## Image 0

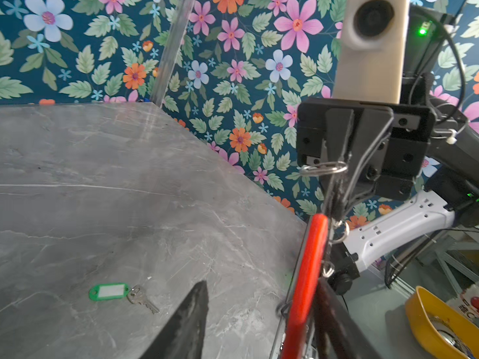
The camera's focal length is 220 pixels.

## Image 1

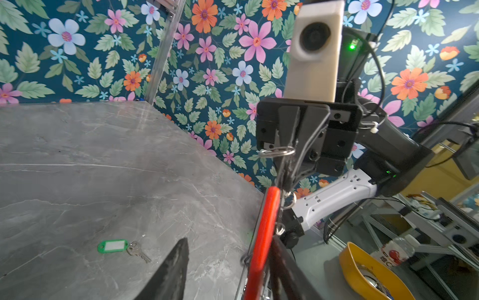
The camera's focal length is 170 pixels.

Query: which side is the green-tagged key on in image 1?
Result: Left.
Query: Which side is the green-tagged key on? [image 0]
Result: Left.
